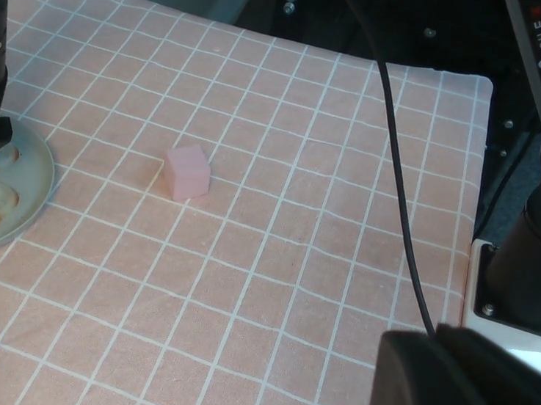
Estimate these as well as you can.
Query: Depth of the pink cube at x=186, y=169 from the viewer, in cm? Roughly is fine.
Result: about 63 cm
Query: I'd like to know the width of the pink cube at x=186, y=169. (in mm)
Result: about 43 mm
